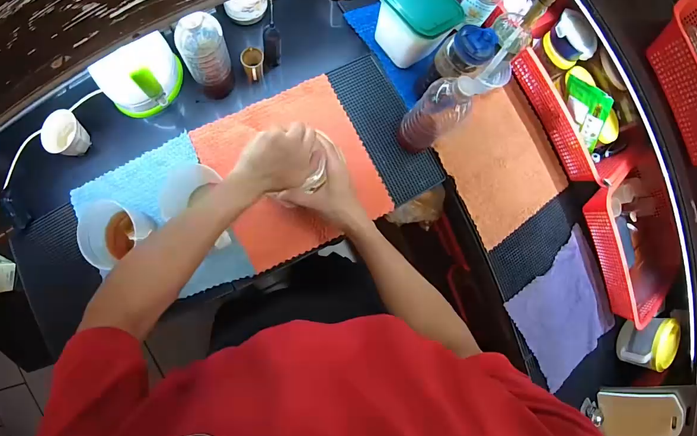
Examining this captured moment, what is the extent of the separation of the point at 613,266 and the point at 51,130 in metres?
1.270

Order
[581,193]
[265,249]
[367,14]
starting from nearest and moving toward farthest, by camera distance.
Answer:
[265,249]
[367,14]
[581,193]

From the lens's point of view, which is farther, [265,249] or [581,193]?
[581,193]

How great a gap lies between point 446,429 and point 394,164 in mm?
525

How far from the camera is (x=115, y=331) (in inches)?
10.16

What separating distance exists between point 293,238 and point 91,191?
403mm

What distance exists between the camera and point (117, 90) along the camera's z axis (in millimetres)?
539

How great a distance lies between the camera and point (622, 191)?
2.406 feet

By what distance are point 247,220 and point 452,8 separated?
0.536m

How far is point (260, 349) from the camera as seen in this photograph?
364 millimetres

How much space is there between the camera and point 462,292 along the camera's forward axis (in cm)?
134.5

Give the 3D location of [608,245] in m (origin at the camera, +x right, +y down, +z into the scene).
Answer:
(0.630, 0.090, 0.711)

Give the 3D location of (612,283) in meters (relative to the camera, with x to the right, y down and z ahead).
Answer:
(0.681, 0.189, 0.742)

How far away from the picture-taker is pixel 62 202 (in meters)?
0.570

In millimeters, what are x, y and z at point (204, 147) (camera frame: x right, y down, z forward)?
(-262, -127, 622)

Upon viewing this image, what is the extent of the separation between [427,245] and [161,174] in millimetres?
1096

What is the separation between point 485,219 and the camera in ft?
2.374

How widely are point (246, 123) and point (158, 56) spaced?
8.25 inches

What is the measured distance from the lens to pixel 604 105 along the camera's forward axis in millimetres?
587

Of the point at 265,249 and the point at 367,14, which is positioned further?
the point at 367,14

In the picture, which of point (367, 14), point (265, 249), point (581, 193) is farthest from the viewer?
point (581, 193)

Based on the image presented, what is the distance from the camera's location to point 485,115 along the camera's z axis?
744 millimetres
